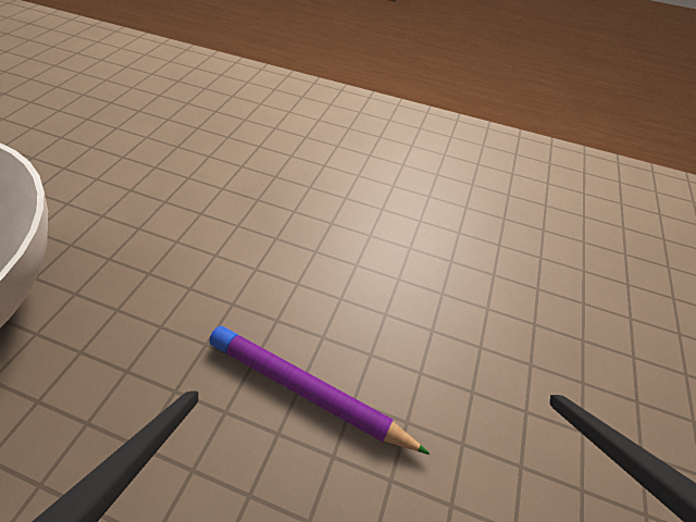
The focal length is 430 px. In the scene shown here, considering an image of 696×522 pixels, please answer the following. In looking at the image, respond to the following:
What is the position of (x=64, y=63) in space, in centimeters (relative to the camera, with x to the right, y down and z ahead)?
(-27.6, -19.2, 42.0)

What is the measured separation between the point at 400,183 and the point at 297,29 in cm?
267.4

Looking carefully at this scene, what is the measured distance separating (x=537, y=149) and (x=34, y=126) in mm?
430

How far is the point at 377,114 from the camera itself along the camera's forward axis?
1.327 feet

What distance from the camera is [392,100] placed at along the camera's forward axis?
16.63 inches

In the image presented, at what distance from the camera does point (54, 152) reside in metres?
0.335

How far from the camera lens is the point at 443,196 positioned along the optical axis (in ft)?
1.106

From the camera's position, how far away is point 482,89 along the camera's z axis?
2328 mm

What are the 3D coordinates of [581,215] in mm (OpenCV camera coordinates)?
(181, -35, 335)

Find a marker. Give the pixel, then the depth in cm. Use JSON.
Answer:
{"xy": [312, 388], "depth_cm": 21.8}

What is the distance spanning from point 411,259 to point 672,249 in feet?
0.650

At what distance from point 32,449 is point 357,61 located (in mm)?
2541

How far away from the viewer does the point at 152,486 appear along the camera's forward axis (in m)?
0.195

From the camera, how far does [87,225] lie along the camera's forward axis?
0.291m

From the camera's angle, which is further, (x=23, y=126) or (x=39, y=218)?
(x=23, y=126)

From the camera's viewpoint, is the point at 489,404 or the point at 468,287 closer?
the point at 489,404

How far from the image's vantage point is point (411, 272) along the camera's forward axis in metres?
0.286

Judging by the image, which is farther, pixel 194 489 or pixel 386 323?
pixel 386 323
